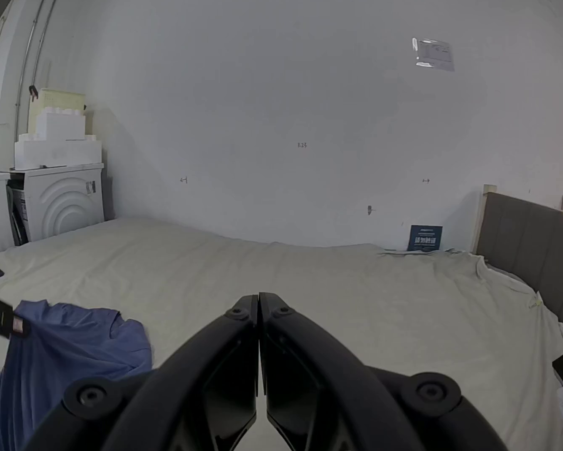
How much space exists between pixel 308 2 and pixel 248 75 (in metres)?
0.53

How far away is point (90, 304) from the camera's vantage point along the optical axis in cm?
49.7

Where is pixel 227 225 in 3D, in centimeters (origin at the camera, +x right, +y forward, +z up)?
(-28.8, 126.4, -0.4)

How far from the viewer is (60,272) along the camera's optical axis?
0.58 metres

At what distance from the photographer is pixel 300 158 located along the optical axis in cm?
110.5

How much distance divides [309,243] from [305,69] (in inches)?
33.74

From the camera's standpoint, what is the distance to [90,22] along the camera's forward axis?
3.552 ft

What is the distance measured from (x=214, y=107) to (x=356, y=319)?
1.15m

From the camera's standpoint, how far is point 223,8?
939 millimetres

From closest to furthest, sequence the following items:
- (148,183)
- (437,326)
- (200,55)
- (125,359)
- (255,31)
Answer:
(125,359), (437,326), (255,31), (200,55), (148,183)

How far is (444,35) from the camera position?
776 millimetres

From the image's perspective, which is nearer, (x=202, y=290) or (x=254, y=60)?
(x=202, y=290)

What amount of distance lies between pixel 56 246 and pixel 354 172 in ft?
4.61

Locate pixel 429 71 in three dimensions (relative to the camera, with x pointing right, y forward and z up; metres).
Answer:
(0.746, 0.864, 0.714)

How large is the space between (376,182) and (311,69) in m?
0.62

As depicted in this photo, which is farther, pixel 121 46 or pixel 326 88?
pixel 121 46

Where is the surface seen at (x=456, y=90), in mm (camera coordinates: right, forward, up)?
(891, 859, 622)

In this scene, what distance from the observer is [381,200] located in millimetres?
1083

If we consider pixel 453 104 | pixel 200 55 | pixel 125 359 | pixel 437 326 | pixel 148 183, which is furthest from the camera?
pixel 148 183

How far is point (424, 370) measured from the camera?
1.283 ft

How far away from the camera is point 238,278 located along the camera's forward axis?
78.2 cm

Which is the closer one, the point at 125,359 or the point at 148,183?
the point at 125,359

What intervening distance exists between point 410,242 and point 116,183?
1.84 m
